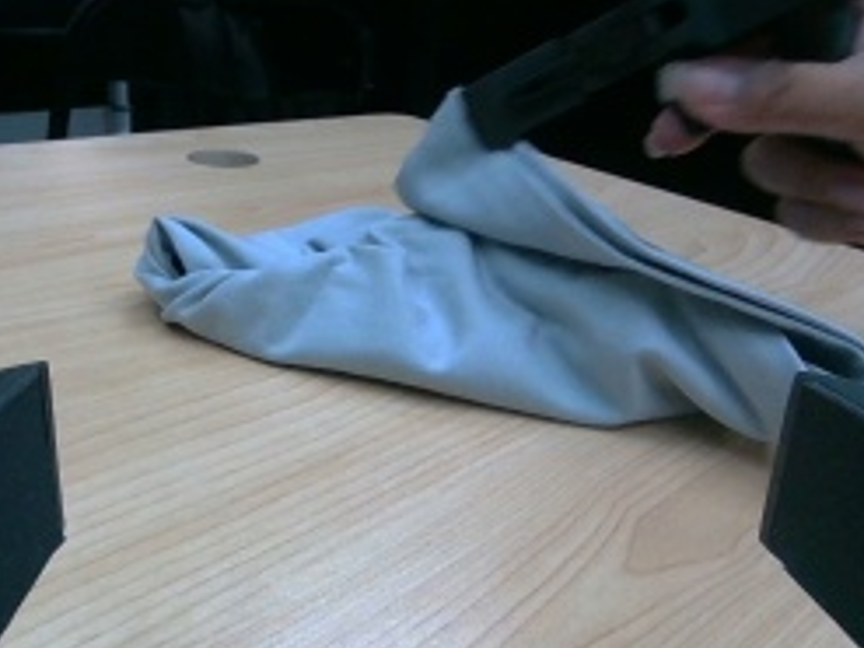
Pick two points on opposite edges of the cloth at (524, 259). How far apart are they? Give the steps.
Physical size ≈ 8.7 cm
Edge pixels: (496, 403), (545, 159)
Apparent size = √((545 - 496)² + (403 - 159)²) = 249 px
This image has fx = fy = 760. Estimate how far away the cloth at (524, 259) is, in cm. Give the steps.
Distance from the camera = focal length × physical size / apparent size = 760 × 8.7 / 249 = 26.6 cm
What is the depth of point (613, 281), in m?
0.26
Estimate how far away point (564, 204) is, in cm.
25.9
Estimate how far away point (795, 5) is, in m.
0.21
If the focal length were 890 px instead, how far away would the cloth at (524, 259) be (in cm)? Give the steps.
Distance from the camera = focal length × physical size / apparent size = 890 × 8.7 / 249 = 31.1 cm
